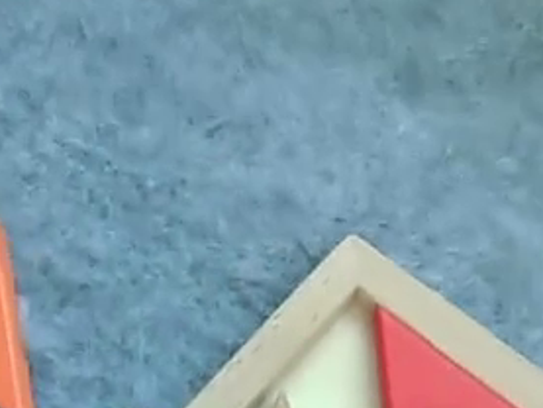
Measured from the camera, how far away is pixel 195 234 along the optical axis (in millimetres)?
201

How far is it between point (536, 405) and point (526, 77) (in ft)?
0.272

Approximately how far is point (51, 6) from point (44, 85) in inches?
0.98

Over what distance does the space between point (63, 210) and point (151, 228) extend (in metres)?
0.022

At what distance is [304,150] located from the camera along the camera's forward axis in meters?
0.211

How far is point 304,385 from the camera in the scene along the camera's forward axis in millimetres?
177

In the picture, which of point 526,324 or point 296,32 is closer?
point 526,324

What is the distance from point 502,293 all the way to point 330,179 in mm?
46

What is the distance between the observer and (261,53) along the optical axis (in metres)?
0.224

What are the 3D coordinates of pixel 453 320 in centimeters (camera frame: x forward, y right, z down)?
(17.9, 3.6, 2.4)

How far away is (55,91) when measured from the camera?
0.221 metres

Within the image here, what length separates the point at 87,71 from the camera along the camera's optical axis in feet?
0.734

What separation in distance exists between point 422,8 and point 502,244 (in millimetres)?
67

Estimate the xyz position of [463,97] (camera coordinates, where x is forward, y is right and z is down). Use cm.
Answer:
(21.6, 4.5, -2.5)

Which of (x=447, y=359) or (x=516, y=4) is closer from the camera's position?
(x=447, y=359)

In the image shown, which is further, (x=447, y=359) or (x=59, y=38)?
(x=59, y=38)

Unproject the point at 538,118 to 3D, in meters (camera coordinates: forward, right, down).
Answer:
(0.212, 0.061, -0.019)

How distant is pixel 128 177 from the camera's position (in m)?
0.209

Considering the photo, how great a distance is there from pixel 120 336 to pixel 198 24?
86 mm

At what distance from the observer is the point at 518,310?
0.623 feet

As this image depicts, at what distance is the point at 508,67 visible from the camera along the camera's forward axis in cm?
21.9
